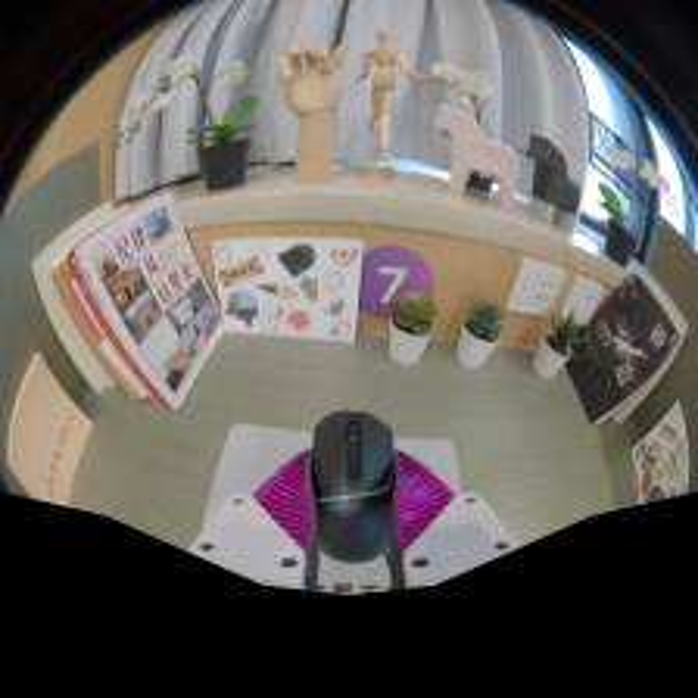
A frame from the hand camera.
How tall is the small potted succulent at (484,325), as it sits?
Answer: ~3.6 in
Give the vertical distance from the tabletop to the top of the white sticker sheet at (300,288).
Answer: ~5.5 in
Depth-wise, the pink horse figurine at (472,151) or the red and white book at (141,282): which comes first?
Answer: the red and white book
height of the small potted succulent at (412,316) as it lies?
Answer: ~3.5 in
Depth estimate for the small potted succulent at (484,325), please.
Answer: ~13.1 in
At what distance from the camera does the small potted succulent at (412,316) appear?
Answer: ~13.1 in
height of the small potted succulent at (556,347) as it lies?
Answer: ~4.2 in
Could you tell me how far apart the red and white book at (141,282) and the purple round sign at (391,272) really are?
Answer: ~12.3 in
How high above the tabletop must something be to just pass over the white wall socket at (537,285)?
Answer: ~6.0 in
